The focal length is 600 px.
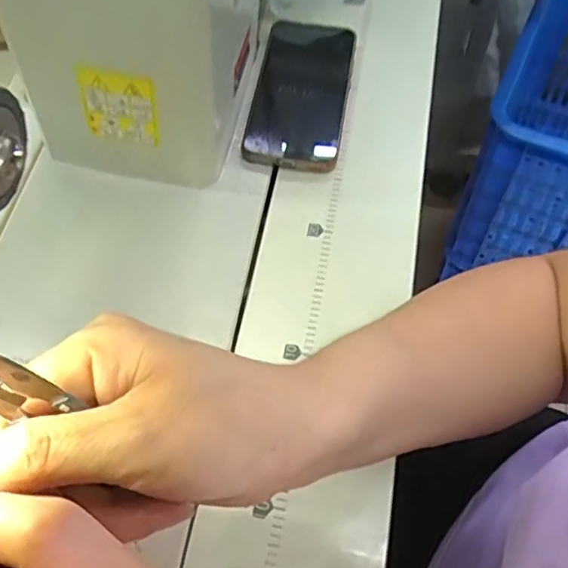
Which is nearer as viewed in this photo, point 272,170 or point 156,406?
point 156,406

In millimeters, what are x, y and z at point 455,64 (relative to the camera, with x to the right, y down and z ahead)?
(302, -387, 1069)

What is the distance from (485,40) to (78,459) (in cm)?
110.9

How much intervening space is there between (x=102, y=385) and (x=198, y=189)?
11.15 inches

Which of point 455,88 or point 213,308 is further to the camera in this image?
point 455,88

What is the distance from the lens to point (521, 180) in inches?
30.19

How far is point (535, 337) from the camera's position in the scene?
1.037 ft

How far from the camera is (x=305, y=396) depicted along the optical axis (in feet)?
0.689

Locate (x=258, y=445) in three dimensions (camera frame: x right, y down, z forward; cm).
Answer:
(-0.8, 5.2, 19.3)

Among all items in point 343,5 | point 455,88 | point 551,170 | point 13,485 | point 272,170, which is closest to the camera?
point 13,485

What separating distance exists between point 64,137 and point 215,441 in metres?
0.318

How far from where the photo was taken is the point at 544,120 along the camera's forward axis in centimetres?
114.8

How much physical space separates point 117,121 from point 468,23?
0.768 m

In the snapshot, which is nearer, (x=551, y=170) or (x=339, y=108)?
(x=339, y=108)

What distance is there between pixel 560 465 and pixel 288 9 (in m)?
0.457

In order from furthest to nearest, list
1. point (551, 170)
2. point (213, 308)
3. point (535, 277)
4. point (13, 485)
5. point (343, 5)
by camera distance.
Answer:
point (551, 170) → point (343, 5) → point (213, 308) → point (535, 277) → point (13, 485)

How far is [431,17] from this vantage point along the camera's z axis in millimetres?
552

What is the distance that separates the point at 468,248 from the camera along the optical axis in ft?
3.056

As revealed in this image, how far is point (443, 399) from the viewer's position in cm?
27.5

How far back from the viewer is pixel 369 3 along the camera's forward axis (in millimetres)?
570

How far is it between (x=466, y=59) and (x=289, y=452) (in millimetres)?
1031

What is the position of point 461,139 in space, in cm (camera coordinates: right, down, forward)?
(36.2, -29.6, 123.7)

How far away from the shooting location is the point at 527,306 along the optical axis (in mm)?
326
